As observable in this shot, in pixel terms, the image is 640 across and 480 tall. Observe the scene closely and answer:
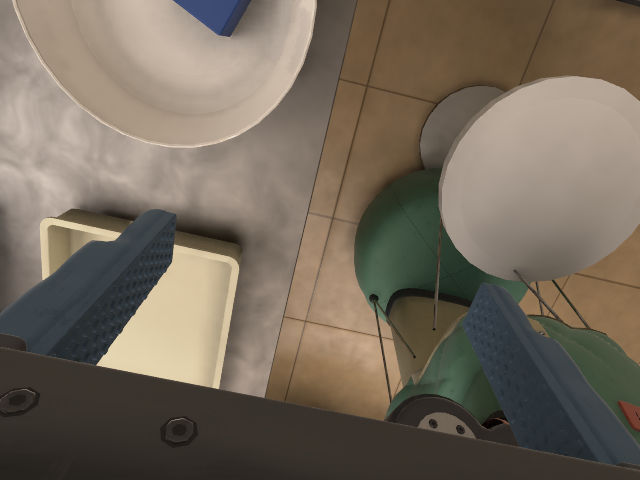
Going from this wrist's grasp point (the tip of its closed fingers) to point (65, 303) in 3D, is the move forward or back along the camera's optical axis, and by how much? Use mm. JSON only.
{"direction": "back", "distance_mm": 63}

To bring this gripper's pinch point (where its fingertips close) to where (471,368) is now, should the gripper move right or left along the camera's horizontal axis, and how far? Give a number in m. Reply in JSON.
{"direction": "right", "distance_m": 0.229}

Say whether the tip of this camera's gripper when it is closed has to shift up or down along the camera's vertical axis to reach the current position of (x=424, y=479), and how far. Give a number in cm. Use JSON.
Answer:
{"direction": "down", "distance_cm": 2.1}

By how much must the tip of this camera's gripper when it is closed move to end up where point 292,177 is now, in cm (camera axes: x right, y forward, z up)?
(-3.5, 34.0, 8.6)

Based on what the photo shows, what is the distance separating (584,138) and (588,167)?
58 mm

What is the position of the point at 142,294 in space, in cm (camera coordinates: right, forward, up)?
(-5.3, 12.3, -1.6)

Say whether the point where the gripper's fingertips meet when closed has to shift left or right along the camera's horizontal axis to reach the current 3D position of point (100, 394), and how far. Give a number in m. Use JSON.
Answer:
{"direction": "left", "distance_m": 0.033}

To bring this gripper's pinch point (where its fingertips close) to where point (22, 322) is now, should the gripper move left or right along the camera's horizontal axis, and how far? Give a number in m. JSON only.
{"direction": "left", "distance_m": 0.061}

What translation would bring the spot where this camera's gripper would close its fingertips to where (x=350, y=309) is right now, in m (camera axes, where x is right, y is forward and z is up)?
(0.108, 1.358, -0.240)

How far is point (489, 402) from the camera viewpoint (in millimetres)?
578

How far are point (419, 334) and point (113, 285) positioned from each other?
995 millimetres

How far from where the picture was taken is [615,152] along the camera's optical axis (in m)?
0.768

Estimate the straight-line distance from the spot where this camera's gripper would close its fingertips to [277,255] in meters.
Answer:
0.387

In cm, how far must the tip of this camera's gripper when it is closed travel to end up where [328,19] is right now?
36.0

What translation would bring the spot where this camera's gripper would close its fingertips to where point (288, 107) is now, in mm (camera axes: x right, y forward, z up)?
(-37, 308, 158)

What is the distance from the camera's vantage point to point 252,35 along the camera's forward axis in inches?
16.86

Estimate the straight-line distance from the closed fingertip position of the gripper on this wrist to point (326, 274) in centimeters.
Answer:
130.7

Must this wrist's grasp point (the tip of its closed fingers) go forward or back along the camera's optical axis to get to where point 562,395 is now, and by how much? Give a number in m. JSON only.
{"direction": "back", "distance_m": 0.049}

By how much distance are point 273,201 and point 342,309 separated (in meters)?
1.059

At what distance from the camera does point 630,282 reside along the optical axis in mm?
1430
